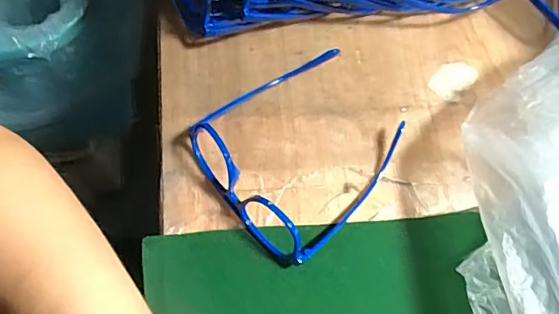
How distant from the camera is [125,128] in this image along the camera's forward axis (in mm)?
850

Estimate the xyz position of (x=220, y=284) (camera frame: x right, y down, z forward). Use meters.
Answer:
(-0.040, 0.086, 0.339)

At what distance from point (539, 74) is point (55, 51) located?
1.531 ft

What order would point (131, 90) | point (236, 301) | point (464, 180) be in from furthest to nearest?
point (131, 90) > point (464, 180) > point (236, 301)

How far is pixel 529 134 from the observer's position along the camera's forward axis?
12.03 inches

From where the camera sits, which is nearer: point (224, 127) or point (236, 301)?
point (236, 301)

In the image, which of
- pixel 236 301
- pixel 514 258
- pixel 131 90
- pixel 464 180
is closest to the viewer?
pixel 514 258

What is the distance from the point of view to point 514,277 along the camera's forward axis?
28.4 centimetres

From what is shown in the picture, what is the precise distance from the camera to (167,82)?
0.392m

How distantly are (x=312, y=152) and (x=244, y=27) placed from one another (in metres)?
0.115

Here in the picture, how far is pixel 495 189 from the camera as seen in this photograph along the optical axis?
0.304m

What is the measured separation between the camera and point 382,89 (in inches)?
15.63

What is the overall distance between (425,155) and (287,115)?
0.110m

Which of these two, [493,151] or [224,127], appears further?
[224,127]

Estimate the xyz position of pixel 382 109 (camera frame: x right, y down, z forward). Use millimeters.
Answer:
(81, -37, 392)

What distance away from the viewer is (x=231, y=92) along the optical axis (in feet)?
1.295

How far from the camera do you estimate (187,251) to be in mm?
345

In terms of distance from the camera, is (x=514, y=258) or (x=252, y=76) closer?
(x=514, y=258)

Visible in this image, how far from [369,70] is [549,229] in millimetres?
190

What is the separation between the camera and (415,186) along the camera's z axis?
1.215ft

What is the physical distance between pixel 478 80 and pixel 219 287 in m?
0.260

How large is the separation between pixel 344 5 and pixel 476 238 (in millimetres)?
208

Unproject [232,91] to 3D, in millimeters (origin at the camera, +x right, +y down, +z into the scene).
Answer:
(-37, -52, 394)
